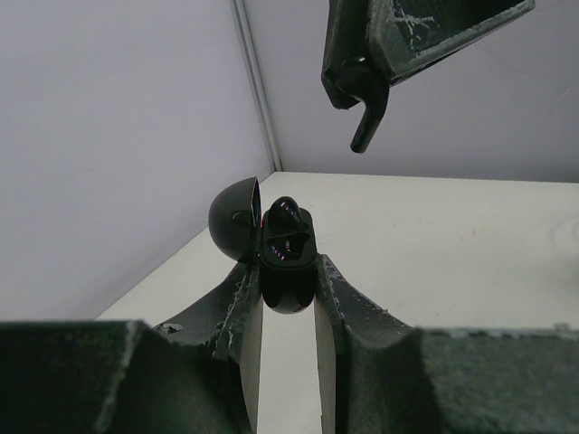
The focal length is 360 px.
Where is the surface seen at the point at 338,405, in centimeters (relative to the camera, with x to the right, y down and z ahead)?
(0.9, 3.5, 6.7)

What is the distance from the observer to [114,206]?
640 millimetres

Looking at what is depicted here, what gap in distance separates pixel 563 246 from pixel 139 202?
2.344ft

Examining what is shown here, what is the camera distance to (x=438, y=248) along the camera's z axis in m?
0.575

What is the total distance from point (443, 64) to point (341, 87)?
70.5 cm

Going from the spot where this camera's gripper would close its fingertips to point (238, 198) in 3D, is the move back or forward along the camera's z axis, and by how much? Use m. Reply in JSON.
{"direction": "back", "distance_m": 0.022}

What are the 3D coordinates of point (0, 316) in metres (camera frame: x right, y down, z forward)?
(-0.421, 0.140, 0.511)

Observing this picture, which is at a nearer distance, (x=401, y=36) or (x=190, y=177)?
(x=401, y=36)

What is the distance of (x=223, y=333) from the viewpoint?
7.0 centimetres

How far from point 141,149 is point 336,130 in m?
0.462

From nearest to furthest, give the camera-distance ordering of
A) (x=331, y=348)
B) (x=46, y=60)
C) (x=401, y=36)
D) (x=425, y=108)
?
(x=331, y=348) → (x=401, y=36) → (x=46, y=60) → (x=425, y=108)

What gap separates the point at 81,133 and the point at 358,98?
1.974ft

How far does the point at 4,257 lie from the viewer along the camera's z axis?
506 mm

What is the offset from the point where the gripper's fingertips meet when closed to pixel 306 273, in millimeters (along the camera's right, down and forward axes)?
(5, 0, -30)

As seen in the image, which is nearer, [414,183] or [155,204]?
[155,204]

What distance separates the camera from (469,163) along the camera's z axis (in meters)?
0.768

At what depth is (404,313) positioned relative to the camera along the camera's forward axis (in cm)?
47.4

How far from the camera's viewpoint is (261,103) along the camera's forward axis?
0.938 meters

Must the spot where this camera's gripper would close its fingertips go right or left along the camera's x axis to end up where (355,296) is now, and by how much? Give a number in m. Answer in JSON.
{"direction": "right", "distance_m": 0.018}

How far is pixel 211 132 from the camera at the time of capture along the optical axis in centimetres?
81.7

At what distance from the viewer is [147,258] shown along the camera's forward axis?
2.317 feet

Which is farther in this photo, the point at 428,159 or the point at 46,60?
the point at 428,159

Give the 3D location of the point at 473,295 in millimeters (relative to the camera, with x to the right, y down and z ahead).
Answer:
(248, 101, 475)

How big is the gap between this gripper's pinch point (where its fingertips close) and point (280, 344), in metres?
0.356

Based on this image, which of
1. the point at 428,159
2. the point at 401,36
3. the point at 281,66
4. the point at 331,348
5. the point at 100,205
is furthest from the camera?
the point at 281,66

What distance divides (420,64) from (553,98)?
70.8 centimetres

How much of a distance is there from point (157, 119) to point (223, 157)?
19.7 cm
